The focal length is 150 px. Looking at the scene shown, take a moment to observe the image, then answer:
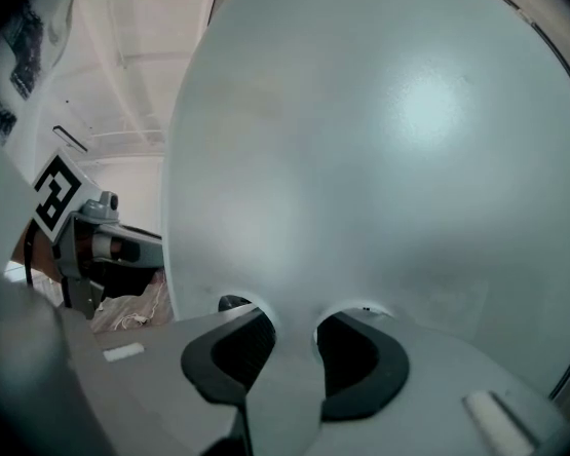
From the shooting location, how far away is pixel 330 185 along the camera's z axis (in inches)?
3.75

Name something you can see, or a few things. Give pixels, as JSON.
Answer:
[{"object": "pane", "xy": [381, 155]}]

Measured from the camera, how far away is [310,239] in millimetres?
100

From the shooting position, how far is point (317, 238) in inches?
3.90

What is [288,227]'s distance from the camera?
4.03 inches

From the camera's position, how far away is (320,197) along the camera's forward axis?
0.097 m
